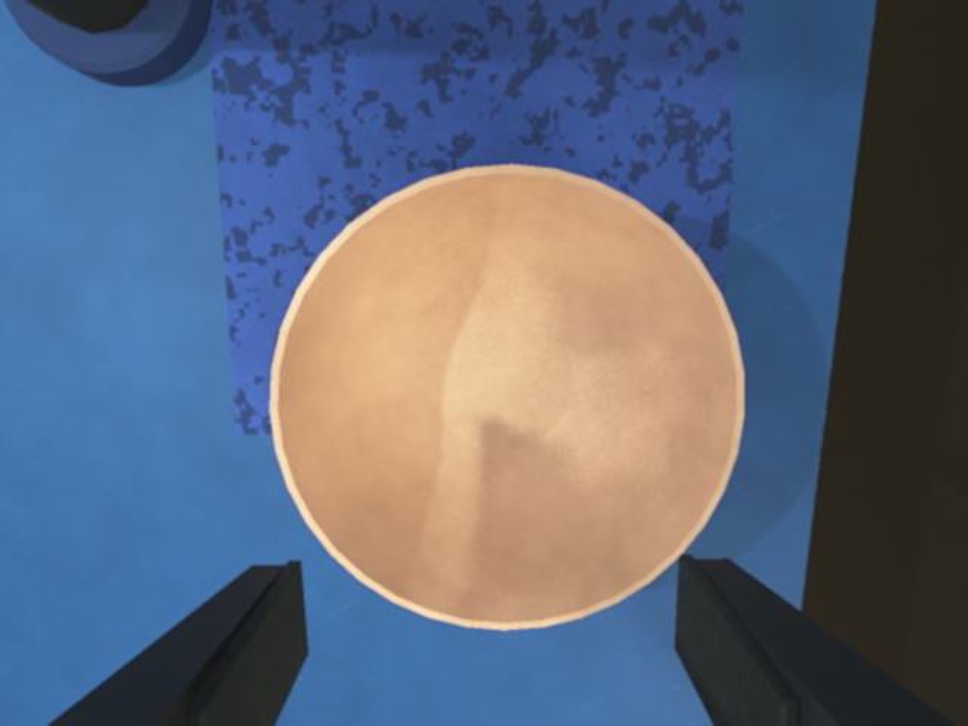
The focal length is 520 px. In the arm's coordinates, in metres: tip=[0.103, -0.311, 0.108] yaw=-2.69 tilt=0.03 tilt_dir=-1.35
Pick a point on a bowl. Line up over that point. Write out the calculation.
Bowl: at (507, 397)
Spot straight below the gripper: (484, 388)
Gap right in the image ≈ 0.012 m
Gap up in the image ≈ -0.005 m
Image right, in the arm's axes = (cos(yaw), sin(yaw)) = (cos(-2.69), sin(-2.69)) = (-0.900, -0.436)
Image up, in the arm's axes = (-sin(yaw), cos(yaw)) = (0.436, -0.900)
Move = gap right * image right + gap up * image up = 0.012 * (-0.900, -0.436) + (-0.005) * (0.436, -0.900) = (-0.013, -0.001) m
Goal = tip + move = (0.103, -0.311) + (-0.013, -0.001) = (0.090, -0.312) m
Distance to move = sqrt((-0.013)^2 + (-0.001)^2) = 0.013 m
Lined up before moving (within 0.02 m)? 0.013 < 0.02, so yes
